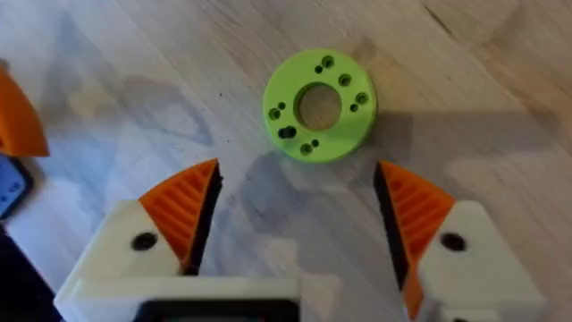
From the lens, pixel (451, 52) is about 0.247 meters away.
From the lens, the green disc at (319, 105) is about 0.269 meters away.
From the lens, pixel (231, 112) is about 0.288 meters away.
